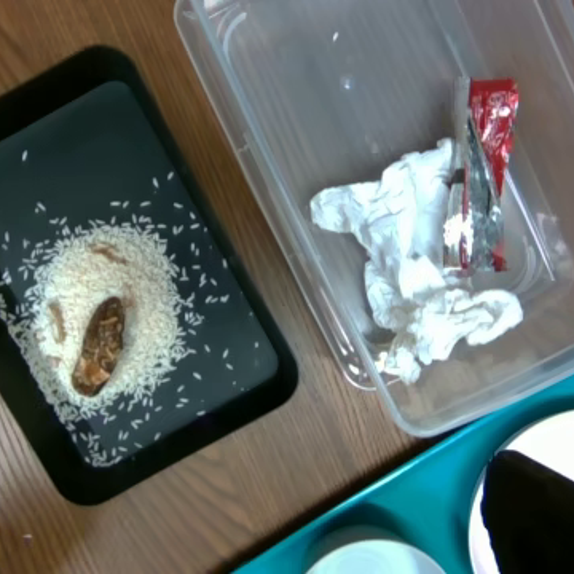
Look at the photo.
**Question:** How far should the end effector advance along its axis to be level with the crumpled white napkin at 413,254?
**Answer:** about 24.5 centimeters

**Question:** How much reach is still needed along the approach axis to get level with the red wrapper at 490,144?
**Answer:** about 27.4 centimeters

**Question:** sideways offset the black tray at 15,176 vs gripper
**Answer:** left by 16.2 centimeters

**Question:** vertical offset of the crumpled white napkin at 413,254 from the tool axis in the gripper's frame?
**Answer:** down by 5.8 centimeters

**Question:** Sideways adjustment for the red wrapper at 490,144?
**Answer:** right by 16.4 centimeters

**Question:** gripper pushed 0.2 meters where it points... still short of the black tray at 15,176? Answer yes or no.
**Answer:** yes

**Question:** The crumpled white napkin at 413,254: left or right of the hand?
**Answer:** right

